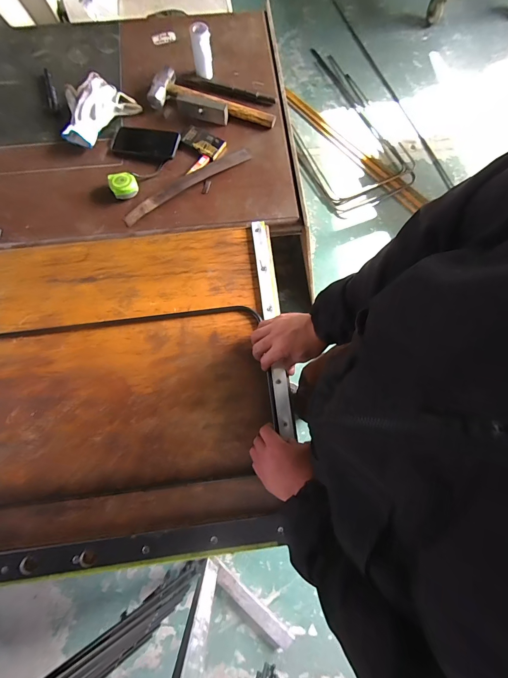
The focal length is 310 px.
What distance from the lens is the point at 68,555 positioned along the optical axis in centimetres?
54.4

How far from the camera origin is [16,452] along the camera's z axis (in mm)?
591

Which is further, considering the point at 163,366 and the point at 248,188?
the point at 248,188

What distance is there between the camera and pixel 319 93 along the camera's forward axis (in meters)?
1.769

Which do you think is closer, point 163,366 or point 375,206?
point 163,366

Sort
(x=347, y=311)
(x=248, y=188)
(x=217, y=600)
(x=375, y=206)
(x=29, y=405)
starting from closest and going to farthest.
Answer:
(x=347, y=311), (x=29, y=405), (x=248, y=188), (x=217, y=600), (x=375, y=206)

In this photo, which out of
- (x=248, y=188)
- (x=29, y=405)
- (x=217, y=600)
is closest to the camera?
(x=29, y=405)

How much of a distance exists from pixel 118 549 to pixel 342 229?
1508 millimetres

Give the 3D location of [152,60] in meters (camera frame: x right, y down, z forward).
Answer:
(-0.283, -0.773, 0.863)

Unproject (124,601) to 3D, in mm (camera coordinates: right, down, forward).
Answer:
(-496, 1004, 1190)

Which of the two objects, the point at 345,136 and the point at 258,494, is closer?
the point at 258,494

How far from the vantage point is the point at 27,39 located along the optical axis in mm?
837

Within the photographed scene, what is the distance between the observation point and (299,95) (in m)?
1.770

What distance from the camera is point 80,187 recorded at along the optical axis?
72.3cm

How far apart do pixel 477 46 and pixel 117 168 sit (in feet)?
8.267

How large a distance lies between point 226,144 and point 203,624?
3.904 feet

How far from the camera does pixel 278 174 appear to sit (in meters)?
0.746

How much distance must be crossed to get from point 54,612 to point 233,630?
669 millimetres

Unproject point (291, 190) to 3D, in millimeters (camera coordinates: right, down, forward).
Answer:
(88, -345, 722)

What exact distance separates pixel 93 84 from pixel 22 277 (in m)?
0.494

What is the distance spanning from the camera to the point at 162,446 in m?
0.596

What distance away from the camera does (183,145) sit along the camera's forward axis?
0.736 m

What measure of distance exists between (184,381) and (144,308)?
17.8 centimetres
